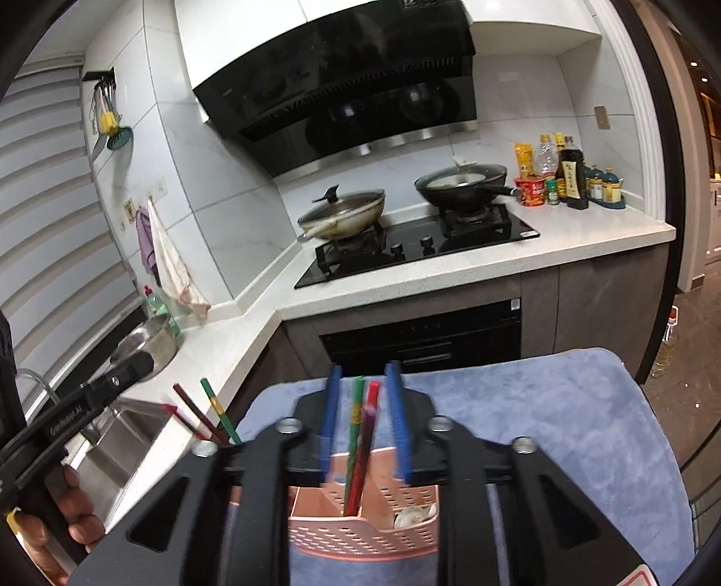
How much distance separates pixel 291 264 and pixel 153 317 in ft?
1.986

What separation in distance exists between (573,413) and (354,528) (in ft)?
1.035

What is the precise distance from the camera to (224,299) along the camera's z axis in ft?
2.690

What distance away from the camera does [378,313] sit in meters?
0.759

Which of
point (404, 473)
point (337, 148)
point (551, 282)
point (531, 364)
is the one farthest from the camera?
point (337, 148)

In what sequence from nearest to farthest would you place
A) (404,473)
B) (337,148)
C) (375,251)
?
(404,473), (375,251), (337,148)

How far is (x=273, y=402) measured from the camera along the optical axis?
532 millimetres

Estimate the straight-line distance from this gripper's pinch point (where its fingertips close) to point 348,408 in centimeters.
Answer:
35.7

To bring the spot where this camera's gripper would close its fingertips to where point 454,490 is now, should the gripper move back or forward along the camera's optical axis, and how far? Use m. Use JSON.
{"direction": "back", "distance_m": 0.080}

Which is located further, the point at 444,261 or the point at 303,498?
the point at 444,261

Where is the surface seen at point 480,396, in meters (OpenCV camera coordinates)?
(0.179, 0.140, 0.380)

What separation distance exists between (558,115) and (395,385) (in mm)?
1406

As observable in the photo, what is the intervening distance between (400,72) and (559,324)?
936 millimetres

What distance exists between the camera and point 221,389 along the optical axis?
1.716 feet

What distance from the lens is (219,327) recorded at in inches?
31.96

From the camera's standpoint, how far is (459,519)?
4.1 centimetres

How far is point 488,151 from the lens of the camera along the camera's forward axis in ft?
3.177

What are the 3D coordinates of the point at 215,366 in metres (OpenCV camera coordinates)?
(-0.363, 0.156, 0.613)

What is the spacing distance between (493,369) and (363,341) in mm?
458

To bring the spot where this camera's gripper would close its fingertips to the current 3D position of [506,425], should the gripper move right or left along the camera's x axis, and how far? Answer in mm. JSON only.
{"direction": "right", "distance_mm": 194}

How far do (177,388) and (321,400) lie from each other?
200 mm

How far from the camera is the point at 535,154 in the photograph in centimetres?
90.4

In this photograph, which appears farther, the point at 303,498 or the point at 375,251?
the point at 375,251

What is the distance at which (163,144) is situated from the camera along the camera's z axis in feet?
1.877

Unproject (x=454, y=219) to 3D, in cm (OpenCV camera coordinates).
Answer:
(31.5, -28.5, 88.5)

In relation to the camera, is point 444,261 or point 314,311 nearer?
point 444,261

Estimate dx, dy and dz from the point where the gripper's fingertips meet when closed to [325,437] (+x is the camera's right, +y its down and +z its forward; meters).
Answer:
(-0.012, 0.002, -0.055)
